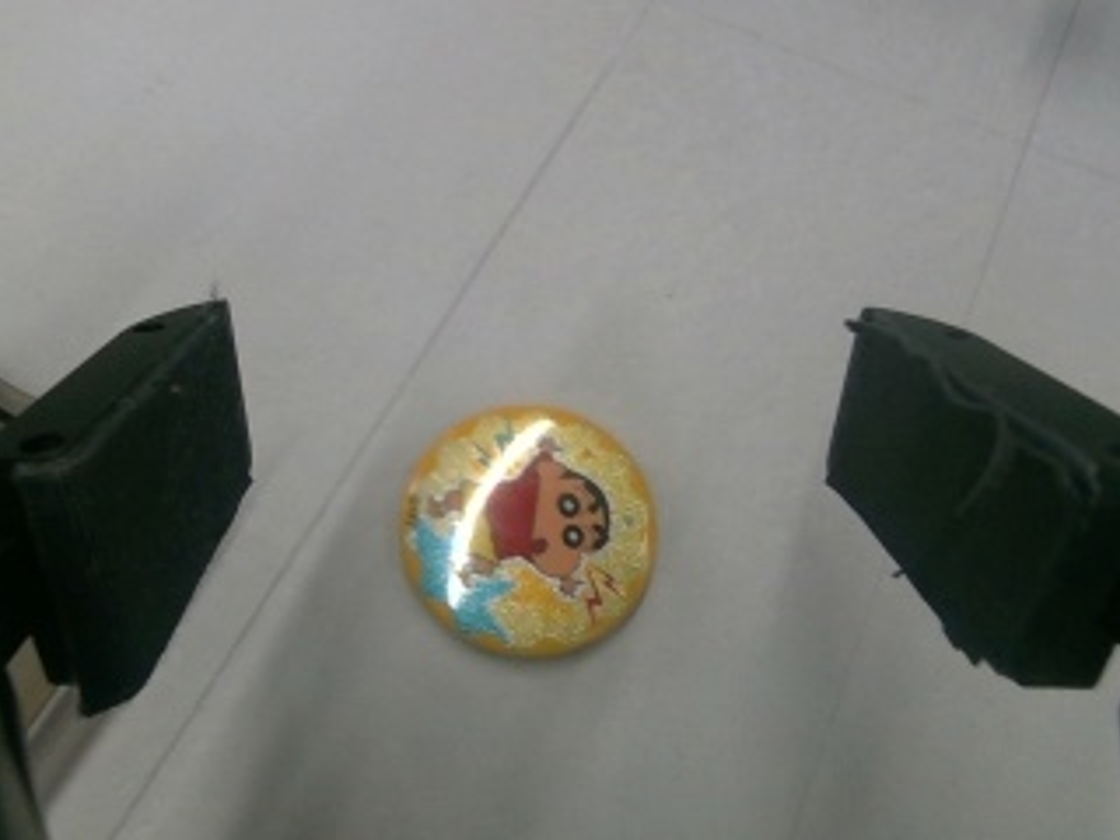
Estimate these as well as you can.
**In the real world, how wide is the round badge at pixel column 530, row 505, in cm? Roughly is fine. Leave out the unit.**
4

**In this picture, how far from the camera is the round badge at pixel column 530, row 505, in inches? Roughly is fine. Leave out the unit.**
5

